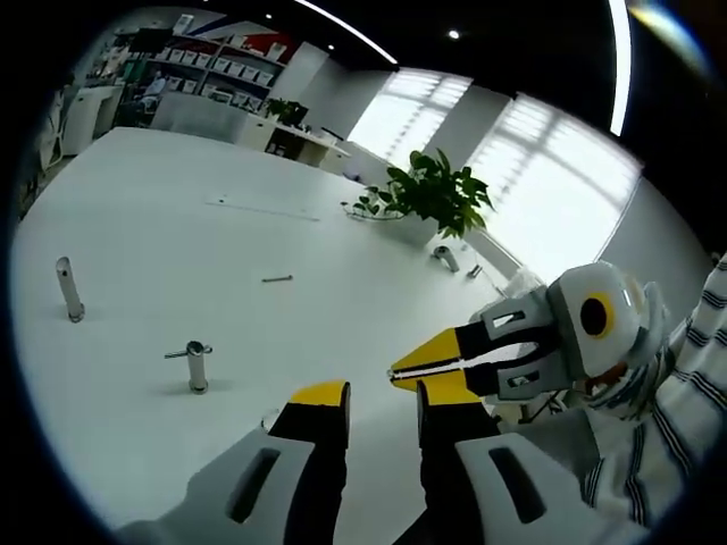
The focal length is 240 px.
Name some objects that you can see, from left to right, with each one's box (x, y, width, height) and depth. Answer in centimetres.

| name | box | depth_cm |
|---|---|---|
| silver metal cylinder | [186, 341, 22, 53] | 14.2 |
| white storage box | [231, 92, 18, 16] | 301.5 |
| white cabinet | [235, 115, 40, 37] | 209.2 |
| green potted plant | [342, 149, 151, 96] | 78.1 |

